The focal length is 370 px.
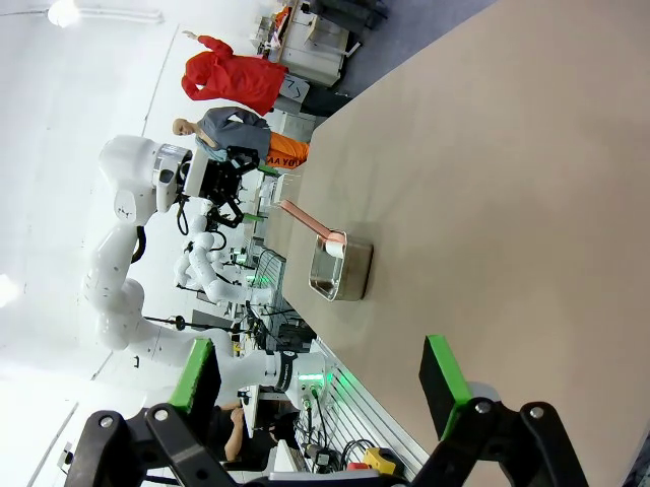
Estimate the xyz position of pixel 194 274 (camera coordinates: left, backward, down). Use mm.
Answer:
(878, -2354, 167)

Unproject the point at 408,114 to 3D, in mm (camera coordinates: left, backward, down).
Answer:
(-144, -606, -237)

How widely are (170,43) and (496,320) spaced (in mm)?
4868

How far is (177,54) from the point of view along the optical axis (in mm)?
3880

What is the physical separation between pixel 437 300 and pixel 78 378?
196.67 inches

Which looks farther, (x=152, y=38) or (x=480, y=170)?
(x=152, y=38)

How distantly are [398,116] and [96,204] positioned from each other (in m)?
4.273

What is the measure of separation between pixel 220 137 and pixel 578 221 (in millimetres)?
3127

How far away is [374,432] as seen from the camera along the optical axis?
2.578 ft

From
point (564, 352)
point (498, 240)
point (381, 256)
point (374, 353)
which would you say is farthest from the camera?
point (381, 256)

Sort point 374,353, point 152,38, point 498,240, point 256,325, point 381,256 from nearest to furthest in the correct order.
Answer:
point 498,240
point 374,353
point 381,256
point 256,325
point 152,38

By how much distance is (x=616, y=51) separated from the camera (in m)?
0.221

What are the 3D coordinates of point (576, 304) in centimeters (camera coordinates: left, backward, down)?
(-20.8, -25.6, 4.6)

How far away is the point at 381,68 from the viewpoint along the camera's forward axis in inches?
117.60

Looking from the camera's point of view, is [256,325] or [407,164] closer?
[407,164]

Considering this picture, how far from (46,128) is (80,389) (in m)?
3.233

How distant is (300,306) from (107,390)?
13.704 ft

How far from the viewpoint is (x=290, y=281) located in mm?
1168

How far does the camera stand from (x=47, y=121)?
339.2cm

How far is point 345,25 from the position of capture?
10.394 feet

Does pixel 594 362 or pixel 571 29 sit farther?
pixel 571 29

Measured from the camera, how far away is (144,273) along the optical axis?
4.055 metres

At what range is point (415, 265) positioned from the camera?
50.9 centimetres
